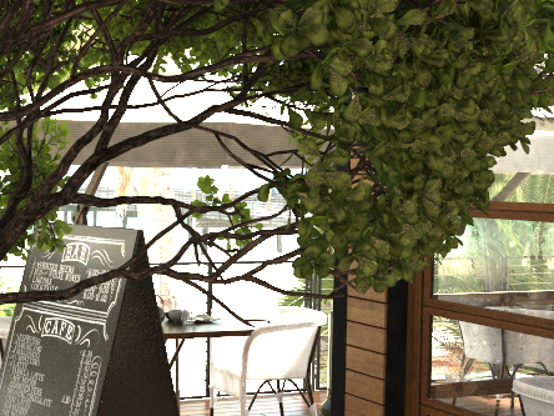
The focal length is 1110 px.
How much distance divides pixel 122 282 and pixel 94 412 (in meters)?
0.53

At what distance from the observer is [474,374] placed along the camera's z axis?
15.9 ft

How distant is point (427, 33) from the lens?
107 cm

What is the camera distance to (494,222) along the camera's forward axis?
4.74 metres

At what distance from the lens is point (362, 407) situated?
5308 mm

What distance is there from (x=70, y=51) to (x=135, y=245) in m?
1.45

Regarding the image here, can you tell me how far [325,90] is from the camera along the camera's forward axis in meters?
1.10

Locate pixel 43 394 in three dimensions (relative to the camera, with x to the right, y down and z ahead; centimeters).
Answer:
(-99, 79, 460)

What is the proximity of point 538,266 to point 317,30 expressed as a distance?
376 cm

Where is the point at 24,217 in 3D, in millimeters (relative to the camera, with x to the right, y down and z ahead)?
(-463, 18, 1994)

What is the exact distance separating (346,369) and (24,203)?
289cm

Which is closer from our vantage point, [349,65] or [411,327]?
[349,65]

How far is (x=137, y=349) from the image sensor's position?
469cm

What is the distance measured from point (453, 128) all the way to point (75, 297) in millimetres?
3643

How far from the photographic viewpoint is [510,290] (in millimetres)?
4652

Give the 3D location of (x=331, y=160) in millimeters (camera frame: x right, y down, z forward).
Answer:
(48, -43, 1023)

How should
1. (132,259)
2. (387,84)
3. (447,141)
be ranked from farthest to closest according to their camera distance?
(132,259)
(447,141)
(387,84)

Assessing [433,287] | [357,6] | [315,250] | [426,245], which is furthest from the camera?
[433,287]

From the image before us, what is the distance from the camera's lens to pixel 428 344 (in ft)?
16.7

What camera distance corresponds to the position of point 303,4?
43.7 inches

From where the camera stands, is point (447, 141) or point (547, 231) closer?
point (447, 141)

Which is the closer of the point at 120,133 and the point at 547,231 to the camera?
the point at 547,231

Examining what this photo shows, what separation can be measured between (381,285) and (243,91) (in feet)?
2.67
